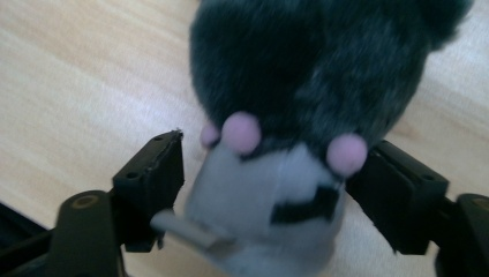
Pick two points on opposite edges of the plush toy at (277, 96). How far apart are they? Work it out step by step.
Actual span ≈ 5.4 cm
Edges: (190, 47), (368, 147)
Span in the image = √((368 − 190)² + (147 − 47)²) = 204 px
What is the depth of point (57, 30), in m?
0.12
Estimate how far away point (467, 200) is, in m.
0.06
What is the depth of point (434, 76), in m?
0.10
